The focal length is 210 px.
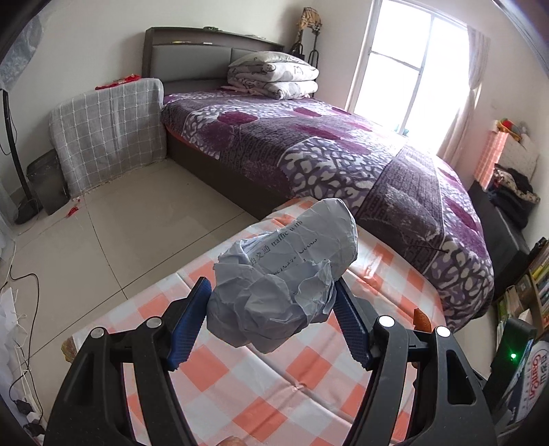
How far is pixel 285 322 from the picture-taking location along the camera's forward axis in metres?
0.081

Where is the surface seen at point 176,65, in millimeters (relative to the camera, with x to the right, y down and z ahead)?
(-669, -1155, 1072)

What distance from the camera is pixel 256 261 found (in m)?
0.100

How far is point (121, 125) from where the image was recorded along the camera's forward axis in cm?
80.1

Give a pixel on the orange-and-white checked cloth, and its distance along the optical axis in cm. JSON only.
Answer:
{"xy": [240, 387], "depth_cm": 23.0}

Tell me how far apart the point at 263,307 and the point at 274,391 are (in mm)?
249

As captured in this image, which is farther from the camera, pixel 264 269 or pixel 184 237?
pixel 184 237

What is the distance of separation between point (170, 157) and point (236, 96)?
2.055 ft

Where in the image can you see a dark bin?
(47,181)

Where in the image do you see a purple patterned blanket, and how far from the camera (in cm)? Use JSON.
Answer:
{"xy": [343, 154], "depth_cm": 66.0}

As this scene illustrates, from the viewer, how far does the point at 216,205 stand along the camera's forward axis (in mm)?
911

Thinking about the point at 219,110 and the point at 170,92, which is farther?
the point at 170,92

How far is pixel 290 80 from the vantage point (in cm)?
139.8

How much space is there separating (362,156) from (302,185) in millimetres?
281

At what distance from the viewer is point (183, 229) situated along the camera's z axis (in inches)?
30.65

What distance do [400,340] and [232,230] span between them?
0.789m

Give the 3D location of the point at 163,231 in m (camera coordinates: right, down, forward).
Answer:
(-0.415, 0.016, 0.749)

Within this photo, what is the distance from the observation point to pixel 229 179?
86.8 centimetres

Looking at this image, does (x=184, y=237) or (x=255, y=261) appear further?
(x=184, y=237)

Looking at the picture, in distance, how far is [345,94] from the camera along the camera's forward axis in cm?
210.0
